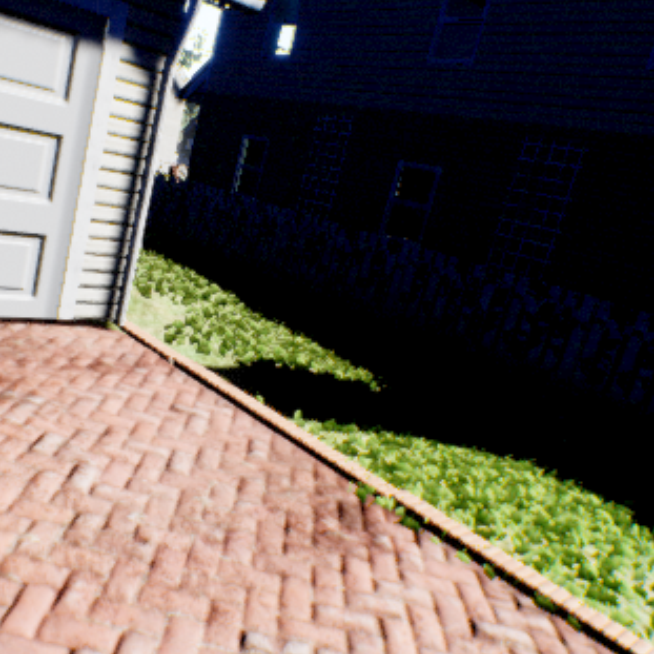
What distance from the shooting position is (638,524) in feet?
18.6

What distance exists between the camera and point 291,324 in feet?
27.8

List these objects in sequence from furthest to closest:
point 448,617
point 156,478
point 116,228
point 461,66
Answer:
point 461,66, point 116,228, point 156,478, point 448,617

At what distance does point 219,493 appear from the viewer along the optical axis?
4209mm

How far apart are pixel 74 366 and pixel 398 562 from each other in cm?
304

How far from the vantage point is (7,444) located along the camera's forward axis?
12.8 feet

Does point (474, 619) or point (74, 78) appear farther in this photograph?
point (74, 78)

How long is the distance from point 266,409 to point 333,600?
2290 millimetres

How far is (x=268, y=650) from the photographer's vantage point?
3026 millimetres

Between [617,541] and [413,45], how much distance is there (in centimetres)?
1131

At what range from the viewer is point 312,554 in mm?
3898

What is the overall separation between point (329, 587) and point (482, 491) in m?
2.07

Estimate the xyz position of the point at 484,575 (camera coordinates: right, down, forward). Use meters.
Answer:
(0.88, 1.47, 4.31)

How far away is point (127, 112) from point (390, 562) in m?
4.53

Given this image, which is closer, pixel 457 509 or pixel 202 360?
pixel 457 509

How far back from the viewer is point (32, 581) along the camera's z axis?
2.89 meters

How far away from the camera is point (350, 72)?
15002 millimetres

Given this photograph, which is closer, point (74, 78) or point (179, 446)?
point (179, 446)

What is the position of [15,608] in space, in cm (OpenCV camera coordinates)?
(-133, 120, 270)

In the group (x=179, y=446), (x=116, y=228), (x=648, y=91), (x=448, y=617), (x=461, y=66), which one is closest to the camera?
(x=448, y=617)

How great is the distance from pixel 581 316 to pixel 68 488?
268 inches

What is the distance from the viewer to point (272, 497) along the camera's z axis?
4.38 m

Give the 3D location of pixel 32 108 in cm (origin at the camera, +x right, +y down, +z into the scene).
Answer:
(-258, -192, 545)
